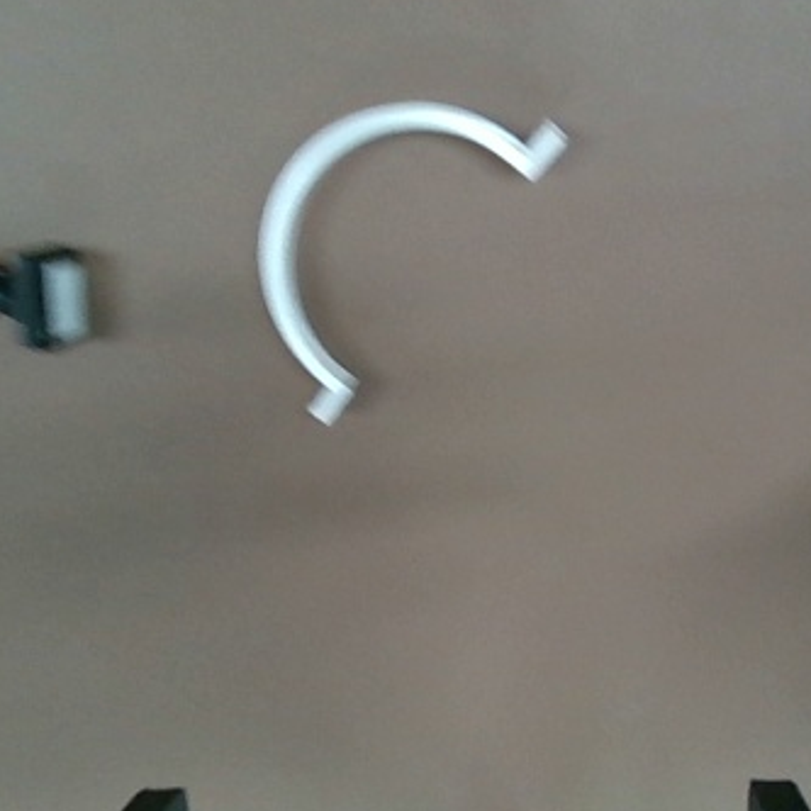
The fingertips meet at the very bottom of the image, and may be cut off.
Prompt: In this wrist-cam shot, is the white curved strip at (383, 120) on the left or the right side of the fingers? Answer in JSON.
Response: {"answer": "left"}

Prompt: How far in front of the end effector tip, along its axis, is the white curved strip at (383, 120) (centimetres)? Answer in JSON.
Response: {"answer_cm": 31.9}

